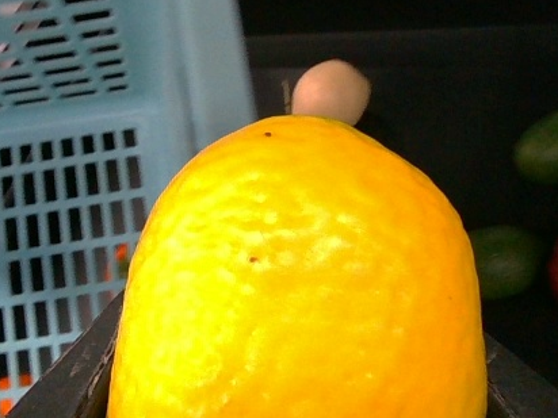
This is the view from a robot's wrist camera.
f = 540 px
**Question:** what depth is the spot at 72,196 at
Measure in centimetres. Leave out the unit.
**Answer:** 34.1

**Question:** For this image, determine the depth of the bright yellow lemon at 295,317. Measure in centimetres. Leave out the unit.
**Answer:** 6.2

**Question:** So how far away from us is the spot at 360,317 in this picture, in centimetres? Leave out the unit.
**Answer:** 6.3

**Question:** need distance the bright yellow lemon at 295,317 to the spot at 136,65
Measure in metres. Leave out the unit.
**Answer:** 0.268

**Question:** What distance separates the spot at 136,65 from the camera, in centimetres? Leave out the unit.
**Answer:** 29.9

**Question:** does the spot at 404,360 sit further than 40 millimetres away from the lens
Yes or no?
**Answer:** yes

